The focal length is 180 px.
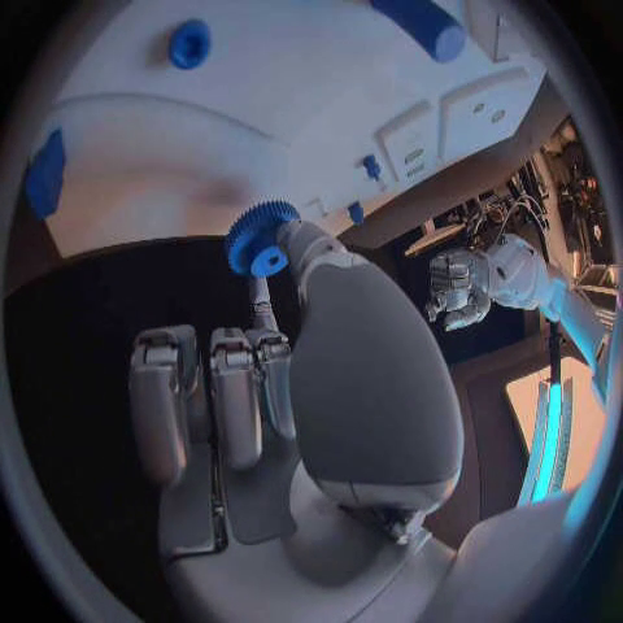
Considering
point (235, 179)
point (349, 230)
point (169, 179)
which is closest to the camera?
point (169, 179)

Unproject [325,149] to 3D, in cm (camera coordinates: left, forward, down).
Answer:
(-1.5, 11.8, -10.4)

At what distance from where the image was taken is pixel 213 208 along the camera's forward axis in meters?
0.129

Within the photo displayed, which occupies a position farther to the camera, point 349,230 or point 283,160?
point 349,230

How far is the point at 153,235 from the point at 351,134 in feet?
0.579

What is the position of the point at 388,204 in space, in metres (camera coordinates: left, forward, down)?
(-0.148, 0.273, -0.154)

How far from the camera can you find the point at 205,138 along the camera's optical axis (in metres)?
0.070

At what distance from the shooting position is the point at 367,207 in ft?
0.842

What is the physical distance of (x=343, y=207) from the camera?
9.01 inches

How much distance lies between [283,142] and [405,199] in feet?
0.911

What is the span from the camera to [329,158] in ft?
0.428

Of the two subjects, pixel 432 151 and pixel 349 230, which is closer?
pixel 432 151

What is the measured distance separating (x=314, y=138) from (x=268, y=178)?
0.152 ft

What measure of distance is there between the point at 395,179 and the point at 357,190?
5.8cm

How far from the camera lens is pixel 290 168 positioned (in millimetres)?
125

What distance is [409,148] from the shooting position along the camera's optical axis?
128mm

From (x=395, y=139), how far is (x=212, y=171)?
150 mm

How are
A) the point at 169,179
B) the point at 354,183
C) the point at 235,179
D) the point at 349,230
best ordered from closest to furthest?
the point at 169,179, the point at 235,179, the point at 354,183, the point at 349,230

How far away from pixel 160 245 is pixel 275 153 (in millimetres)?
122

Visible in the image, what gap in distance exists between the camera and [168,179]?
79 mm

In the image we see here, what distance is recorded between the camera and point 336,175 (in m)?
0.157

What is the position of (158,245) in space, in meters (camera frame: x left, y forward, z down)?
(0.136, 0.123, -0.048)

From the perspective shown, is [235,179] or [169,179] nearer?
[169,179]
